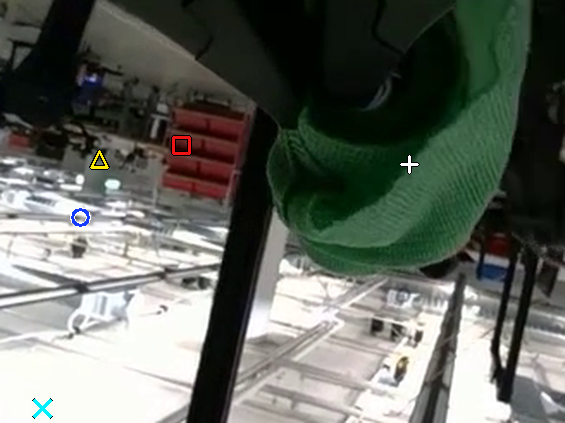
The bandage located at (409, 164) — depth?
Looks like 9 centimeters.
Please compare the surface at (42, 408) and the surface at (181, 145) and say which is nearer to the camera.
The surface at (42, 408) is the nearer one.
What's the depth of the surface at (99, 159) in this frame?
The surface at (99, 159) sits about 537 centimeters away.
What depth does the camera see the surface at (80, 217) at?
Close to 540 centimeters.
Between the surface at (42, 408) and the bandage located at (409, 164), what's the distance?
Just about 403 centimeters.
